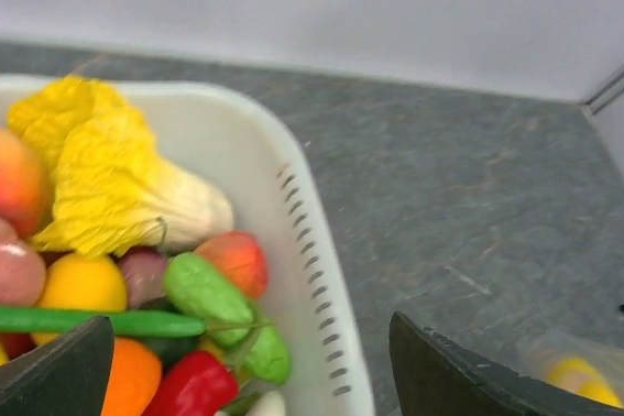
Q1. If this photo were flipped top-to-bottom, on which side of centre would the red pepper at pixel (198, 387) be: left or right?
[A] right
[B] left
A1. [B]

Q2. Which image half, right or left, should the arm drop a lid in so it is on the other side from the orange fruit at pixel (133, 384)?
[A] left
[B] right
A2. [B]

